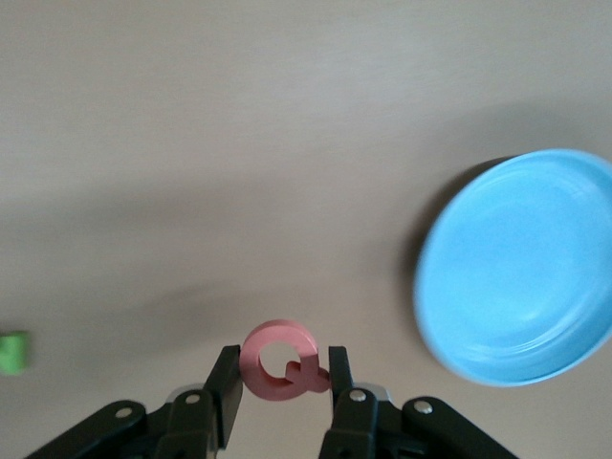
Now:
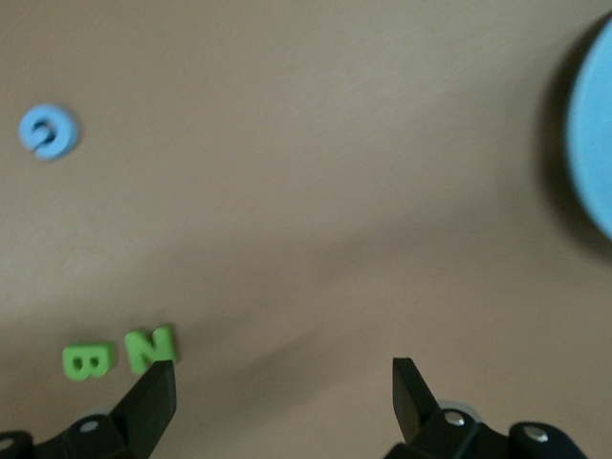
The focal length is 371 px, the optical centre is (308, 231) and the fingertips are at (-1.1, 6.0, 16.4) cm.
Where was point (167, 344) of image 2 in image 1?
[17, 352]
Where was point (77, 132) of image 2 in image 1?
out of view
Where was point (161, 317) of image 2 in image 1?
[16, 324]
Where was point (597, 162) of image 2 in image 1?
[439, 279]
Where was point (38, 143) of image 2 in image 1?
out of view
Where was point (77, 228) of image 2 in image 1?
out of view
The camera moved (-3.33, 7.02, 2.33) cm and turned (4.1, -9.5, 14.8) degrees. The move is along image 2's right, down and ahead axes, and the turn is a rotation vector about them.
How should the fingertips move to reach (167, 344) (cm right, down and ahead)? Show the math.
Match in image 1: (17, 352)
Lens distortion: small
Without the rotation = (17, 352) rotated by (-4.1, 9.5, -14.8) degrees = (137, 427)
Disparity in y = 427 - 344 = 83 px
Pixels from centre = 427 - 231 = 196 px
Depth = (focal length · move down - pixels from centre · move ahead) / disparity = (371 · 7.02 - 196 · 2.33) / 83 = (2604.42 - 456.68) / 83 = 2147.74 / 83 = 25.9 cm
Right of the camera ≈ -9.9 cm
Down from the camera ≈ 8.0 cm
Offset = (right, down, depth) - fingertips = (-9.9, 8.0, 25.9) - (-1.1, 6.0, 16.4) = (-8.8, 2.0, 9.5) cm
Between the fingers? no
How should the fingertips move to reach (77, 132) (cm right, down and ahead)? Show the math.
Match in image 1: out of view, so can't triangulate
Estimated depth ≈ 24.7 cm
Right of the camera = (x - centre x) · depth / focal length = (77 - 308) · 24.7 / 371 = -15.4 cm
Down from the camera = (y - centre y) · depth / focal length = (132 - 231) · 24.7 / 371 = -6.6 cm
Offset = (right, down, depth) - fingertips = (-15.4, -6.6, 24.7) - (-1.1, 6.0, 16.4) = (-14.3, -12.6, 8.3) cm
Between the fingers? no
